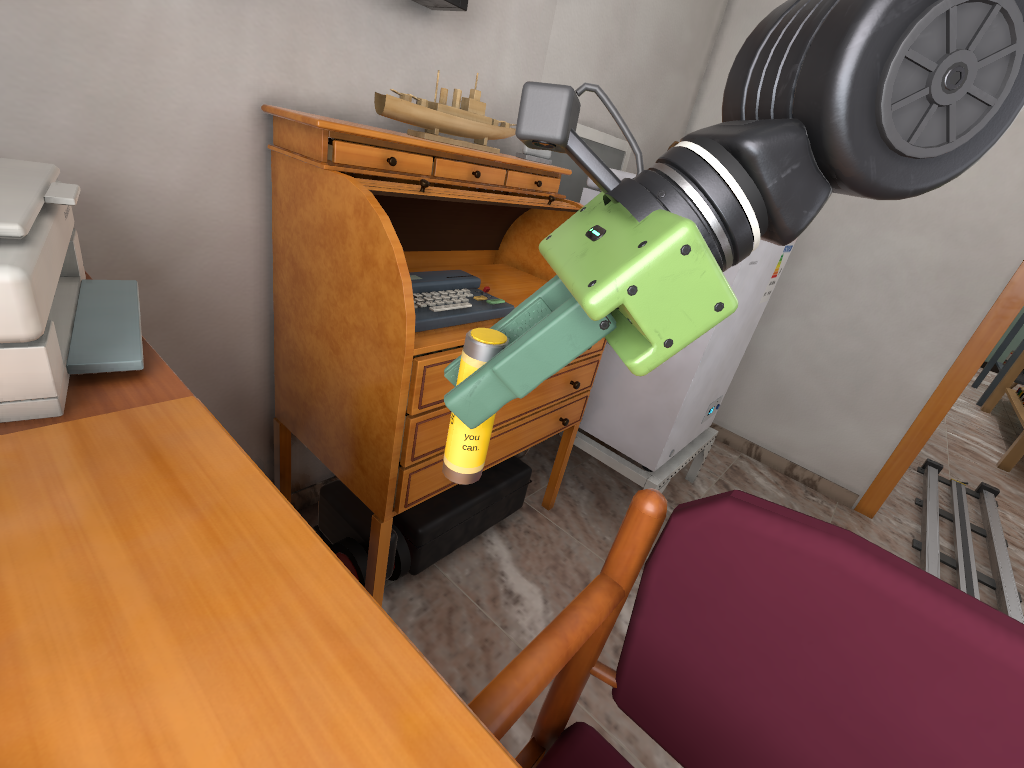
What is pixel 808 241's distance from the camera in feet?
6.214

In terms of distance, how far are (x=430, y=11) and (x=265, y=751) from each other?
1265mm

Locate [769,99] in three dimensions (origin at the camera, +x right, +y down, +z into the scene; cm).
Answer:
(11.3, -12.5, 21.0)

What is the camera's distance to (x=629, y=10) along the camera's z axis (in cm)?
149.3

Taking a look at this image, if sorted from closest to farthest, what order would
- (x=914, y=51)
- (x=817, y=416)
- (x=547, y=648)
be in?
1. (x=914, y=51)
2. (x=547, y=648)
3. (x=817, y=416)

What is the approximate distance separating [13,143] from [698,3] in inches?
80.70

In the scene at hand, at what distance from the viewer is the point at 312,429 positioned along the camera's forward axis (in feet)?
3.448

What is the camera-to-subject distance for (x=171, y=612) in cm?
28.9

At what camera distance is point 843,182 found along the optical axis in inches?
7.73

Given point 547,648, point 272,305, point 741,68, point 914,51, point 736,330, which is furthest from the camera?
point 736,330

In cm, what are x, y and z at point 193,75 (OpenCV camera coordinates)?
(-52.3, -50.7, 78.4)

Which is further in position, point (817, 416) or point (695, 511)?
point (817, 416)

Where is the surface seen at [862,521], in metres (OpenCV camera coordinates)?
(1.414, 0.555, 1.925)

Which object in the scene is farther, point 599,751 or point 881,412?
point 881,412

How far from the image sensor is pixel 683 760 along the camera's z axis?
18.21 inches

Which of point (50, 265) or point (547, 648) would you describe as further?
point (50, 265)

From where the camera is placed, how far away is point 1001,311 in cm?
158.6

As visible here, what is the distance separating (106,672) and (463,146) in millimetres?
1072

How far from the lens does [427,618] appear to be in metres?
1.150

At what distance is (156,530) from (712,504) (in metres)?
0.423

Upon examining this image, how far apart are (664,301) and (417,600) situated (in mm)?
1186

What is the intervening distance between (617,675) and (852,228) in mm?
1960

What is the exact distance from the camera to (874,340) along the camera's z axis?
182.6cm
